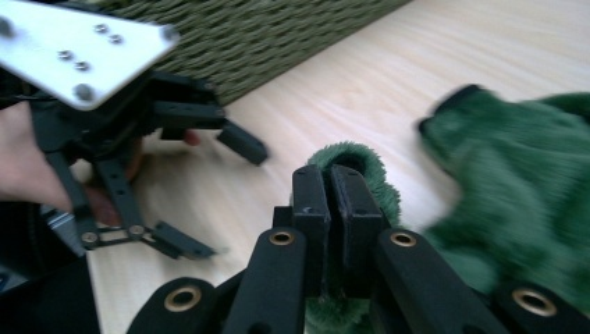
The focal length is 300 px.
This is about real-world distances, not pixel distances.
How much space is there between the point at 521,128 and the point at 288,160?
0.151 metres

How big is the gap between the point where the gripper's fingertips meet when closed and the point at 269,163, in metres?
0.135

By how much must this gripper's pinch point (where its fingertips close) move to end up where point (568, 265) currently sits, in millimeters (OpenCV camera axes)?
(99, 32, 6)

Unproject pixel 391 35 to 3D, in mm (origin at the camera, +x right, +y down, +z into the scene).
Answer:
(103, -139, 318)

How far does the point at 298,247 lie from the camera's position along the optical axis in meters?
0.067

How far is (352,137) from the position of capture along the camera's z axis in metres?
0.243

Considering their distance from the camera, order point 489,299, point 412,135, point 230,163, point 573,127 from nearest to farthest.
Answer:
point 489,299 → point 573,127 → point 412,135 → point 230,163

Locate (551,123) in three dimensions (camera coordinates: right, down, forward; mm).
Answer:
(137, -23, 160)

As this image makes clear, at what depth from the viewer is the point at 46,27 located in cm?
13.5

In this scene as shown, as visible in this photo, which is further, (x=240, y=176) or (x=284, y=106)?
(x=284, y=106)

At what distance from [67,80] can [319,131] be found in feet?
0.564

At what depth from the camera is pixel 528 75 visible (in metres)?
0.247

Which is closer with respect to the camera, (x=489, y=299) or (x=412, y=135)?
(x=489, y=299)

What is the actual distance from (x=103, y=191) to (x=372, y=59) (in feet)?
0.841

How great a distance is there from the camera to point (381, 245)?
0.068m

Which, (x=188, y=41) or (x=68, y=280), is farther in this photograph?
(x=68, y=280)

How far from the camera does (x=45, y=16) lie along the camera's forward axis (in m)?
0.136

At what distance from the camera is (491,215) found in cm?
14.2

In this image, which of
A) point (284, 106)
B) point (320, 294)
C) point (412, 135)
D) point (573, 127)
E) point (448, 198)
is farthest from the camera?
point (284, 106)

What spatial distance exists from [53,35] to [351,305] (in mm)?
166

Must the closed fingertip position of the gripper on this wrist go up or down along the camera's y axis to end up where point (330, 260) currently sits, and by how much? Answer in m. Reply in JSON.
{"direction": "down", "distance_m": 0.021}

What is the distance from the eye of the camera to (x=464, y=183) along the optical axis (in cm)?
16.2

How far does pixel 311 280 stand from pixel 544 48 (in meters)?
0.314

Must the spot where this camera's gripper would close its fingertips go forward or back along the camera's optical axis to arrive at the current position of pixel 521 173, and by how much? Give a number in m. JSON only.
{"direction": "forward", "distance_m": 0.037}

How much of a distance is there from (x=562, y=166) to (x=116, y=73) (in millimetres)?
212

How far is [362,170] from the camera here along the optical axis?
0.491 ft

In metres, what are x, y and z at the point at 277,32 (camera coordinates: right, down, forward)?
(-0.016, -0.125, 0.281)
